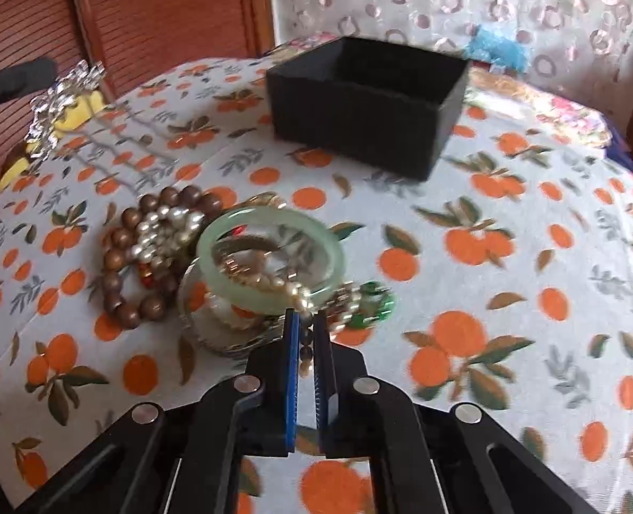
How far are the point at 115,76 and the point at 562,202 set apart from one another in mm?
1040

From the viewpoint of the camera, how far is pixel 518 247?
0.555 ft

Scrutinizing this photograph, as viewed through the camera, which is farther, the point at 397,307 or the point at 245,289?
the point at 397,307

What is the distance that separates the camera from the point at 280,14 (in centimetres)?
183.7

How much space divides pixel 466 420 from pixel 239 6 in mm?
1429

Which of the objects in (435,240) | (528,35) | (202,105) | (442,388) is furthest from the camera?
(528,35)

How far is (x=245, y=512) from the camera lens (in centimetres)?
9.6

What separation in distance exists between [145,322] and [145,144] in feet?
0.627

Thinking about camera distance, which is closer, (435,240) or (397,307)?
(397,307)

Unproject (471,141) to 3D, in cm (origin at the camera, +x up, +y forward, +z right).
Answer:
(9.4, 23.8, 13.0)

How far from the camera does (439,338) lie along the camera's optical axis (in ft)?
0.461

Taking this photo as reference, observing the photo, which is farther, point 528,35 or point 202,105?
point 528,35

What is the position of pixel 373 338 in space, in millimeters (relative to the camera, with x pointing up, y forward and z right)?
(-37, 143, 26)

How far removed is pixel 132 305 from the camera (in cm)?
14.6

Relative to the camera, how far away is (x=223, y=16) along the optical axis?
3.141ft

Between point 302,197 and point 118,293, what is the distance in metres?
0.124

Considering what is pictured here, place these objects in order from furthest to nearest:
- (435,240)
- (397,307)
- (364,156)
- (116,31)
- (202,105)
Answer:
(116,31) > (202,105) > (364,156) > (435,240) > (397,307)

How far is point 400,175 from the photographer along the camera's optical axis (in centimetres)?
21.2

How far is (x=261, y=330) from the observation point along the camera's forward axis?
5.61 inches

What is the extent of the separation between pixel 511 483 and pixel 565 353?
0.116 metres

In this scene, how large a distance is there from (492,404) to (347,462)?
6.7 cm

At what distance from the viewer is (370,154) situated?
8.32 inches

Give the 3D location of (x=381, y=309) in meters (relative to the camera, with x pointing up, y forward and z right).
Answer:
(-0.024, 0.146, 0.029)
